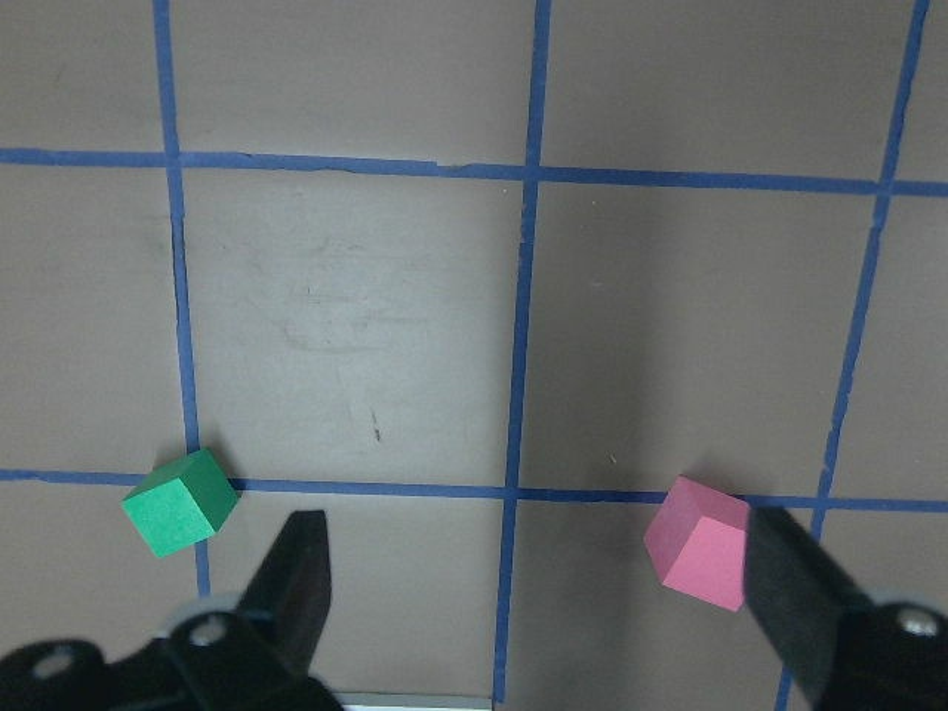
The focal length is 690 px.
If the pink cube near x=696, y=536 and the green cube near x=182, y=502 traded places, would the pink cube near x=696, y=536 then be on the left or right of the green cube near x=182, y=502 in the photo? left
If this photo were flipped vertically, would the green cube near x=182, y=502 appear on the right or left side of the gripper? left
